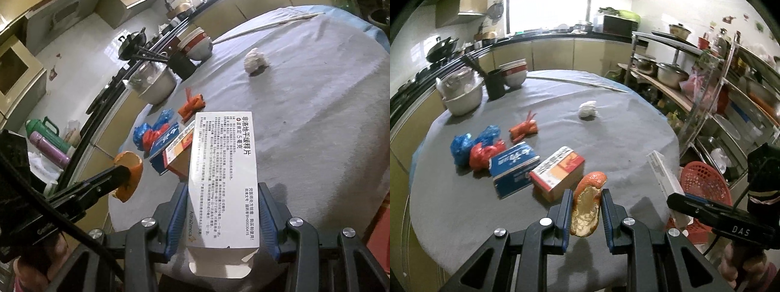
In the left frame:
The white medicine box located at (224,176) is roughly 4.4 cm across.
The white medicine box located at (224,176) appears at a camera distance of 11.8 cm.
